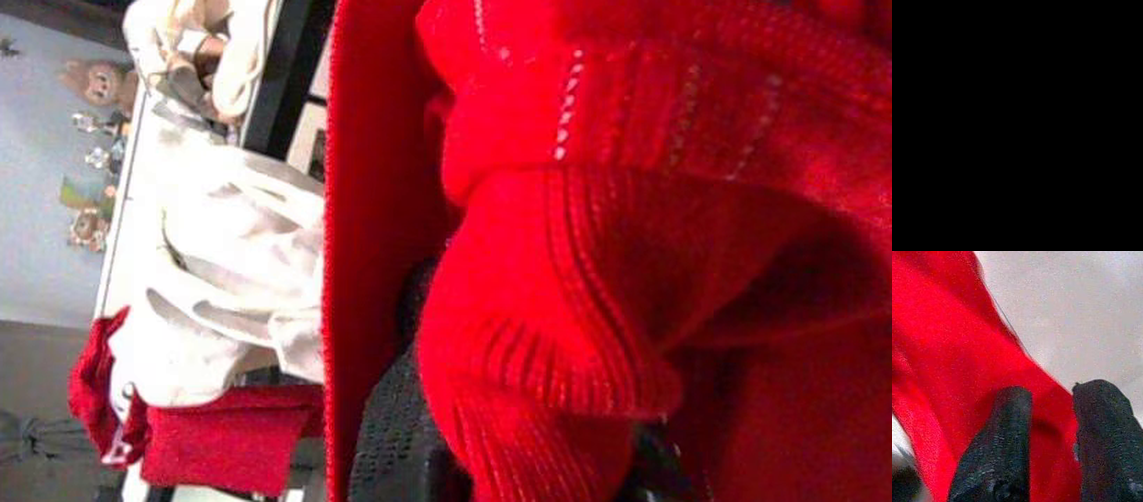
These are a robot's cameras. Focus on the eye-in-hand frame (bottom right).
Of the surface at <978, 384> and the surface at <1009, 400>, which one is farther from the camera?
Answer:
The surface at <978, 384>.
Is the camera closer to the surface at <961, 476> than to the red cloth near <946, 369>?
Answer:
Yes.
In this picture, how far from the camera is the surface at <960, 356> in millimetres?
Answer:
107 mm.
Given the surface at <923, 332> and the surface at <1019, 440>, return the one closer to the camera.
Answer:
The surface at <1019, 440>.
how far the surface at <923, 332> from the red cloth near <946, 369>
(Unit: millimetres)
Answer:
16 mm.
